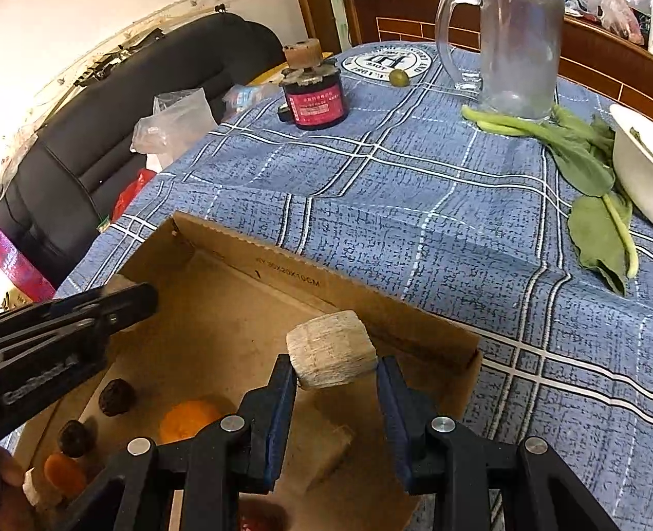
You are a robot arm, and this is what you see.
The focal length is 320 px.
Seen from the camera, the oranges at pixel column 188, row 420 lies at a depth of 4.7 inches.
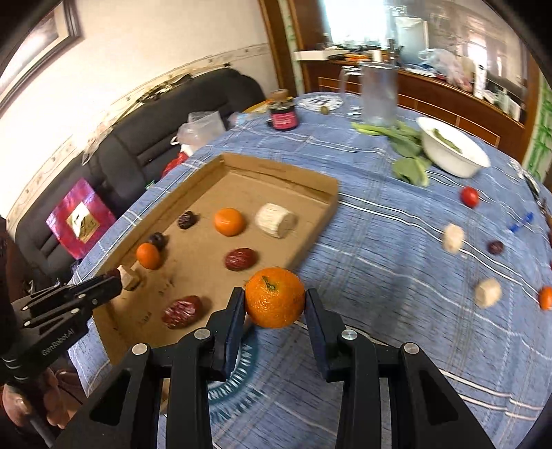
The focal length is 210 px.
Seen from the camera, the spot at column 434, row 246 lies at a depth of 7.4 inches.
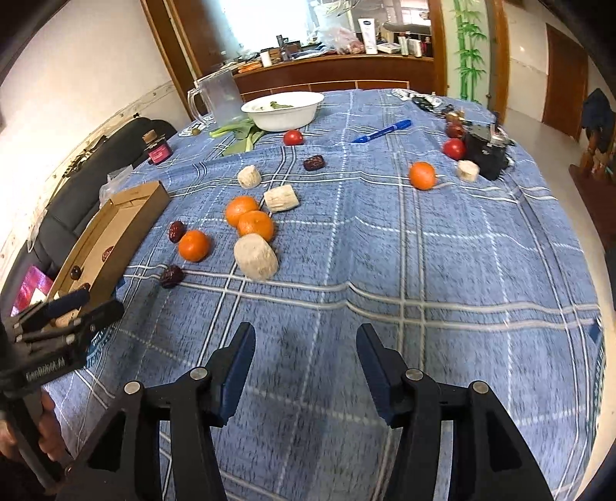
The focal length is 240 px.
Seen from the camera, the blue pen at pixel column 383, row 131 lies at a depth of 12.2 inches.
